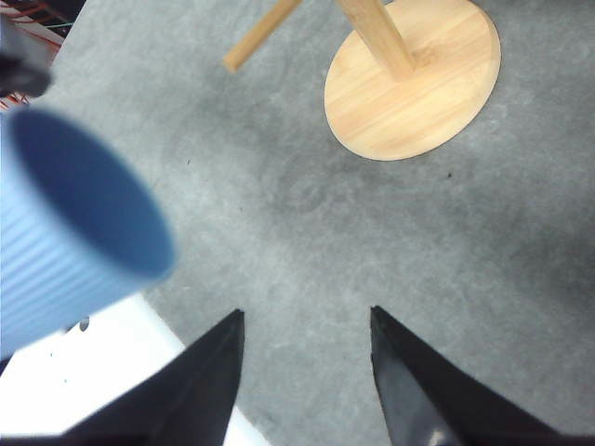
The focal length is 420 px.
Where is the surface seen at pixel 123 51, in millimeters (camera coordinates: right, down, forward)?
(-278, -260, 644)

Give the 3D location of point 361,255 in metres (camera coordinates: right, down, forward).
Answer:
(0.045, 0.028, 0.340)

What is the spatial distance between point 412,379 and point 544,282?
0.224m

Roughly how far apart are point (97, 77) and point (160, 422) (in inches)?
28.33

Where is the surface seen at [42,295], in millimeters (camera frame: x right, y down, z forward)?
(-96, 27, 154)

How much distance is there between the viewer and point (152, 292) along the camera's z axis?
1.514 feet

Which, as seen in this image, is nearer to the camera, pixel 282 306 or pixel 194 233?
pixel 282 306

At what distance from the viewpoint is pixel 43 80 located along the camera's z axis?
247 millimetres

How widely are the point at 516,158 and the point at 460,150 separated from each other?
39mm

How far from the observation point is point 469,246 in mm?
298

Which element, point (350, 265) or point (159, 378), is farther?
point (350, 265)

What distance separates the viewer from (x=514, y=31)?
323 millimetres

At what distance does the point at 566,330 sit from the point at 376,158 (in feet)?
0.598

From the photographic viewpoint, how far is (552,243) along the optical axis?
271 millimetres

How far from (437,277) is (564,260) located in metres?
0.079

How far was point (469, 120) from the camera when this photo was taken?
1.045 feet

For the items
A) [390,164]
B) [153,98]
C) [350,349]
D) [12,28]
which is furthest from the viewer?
[153,98]

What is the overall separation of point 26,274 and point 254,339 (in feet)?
0.809

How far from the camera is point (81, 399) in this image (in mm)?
476

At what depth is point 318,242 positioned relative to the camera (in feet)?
1.201

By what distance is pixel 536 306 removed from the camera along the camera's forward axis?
0.876 ft

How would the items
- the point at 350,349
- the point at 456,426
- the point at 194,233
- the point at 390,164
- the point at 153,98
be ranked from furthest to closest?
the point at 153,98 > the point at 194,233 > the point at 390,164 > the point at 350,349 > the point at 456,426

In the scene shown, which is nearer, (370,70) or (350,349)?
(350,349)
